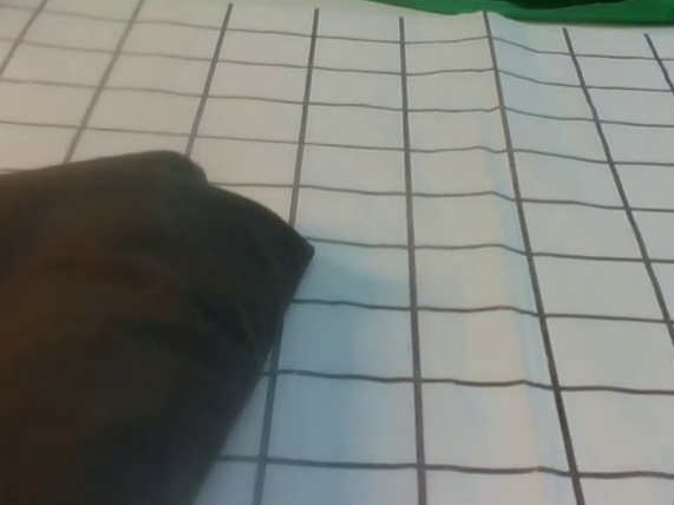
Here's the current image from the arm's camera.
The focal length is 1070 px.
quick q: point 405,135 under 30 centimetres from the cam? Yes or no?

no

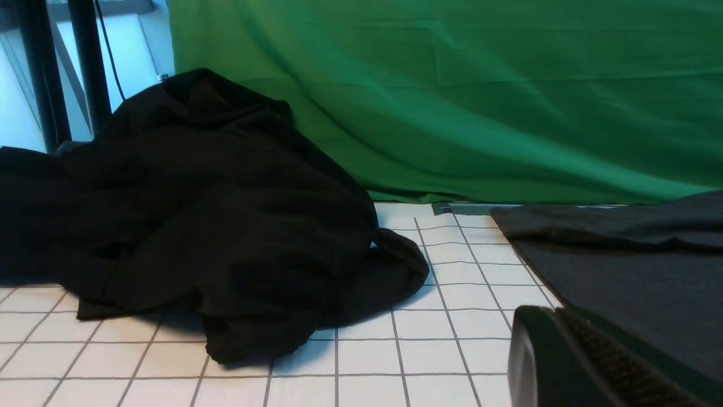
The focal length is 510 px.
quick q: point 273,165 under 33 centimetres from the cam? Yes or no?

no

